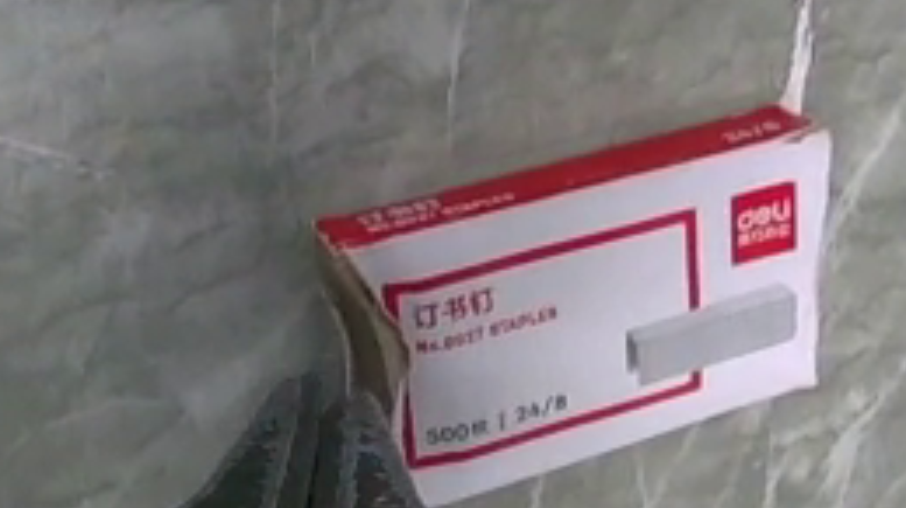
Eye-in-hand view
A gripper closing on the box @ [554, 313] needs an opening of about 1.6 in.
Along the camera's viewing axis, the box @ [554, 313] is 6.8 in out.
